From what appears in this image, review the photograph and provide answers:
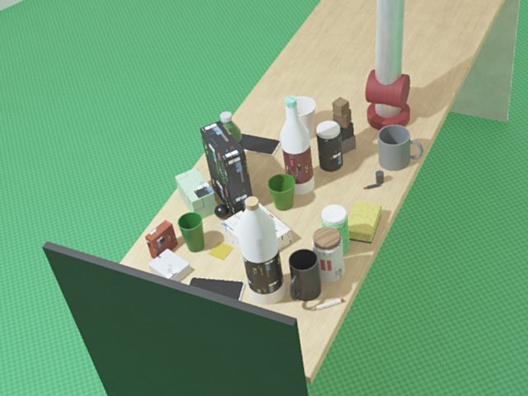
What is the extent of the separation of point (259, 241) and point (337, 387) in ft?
3.21

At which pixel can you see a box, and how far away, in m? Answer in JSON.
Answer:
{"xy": [170, 266], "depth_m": 2.158}

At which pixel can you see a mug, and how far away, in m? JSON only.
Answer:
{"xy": [395, 148], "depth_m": 2.298}

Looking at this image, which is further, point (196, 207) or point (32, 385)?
point (32, 385)

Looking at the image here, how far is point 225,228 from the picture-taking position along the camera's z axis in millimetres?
2221

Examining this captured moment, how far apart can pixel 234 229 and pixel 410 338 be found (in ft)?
3.01

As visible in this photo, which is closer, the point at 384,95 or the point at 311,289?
the point at 311,289

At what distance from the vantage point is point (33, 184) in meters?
3.62

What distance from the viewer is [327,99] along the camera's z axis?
2.63 metres

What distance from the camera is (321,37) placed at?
9.450 ft

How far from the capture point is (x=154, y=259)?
85.86 inches

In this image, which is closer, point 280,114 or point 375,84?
point 375,84

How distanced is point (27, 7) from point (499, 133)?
2.73m

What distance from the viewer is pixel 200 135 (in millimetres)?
3725

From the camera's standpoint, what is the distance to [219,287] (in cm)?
211.4

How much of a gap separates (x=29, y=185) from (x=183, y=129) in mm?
710

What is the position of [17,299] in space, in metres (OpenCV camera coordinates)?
(-0.917, 0.379, 3.150)

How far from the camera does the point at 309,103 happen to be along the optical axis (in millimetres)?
2473

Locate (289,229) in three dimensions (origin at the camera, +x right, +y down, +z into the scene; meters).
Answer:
(0.065, 0.082, 2.178)
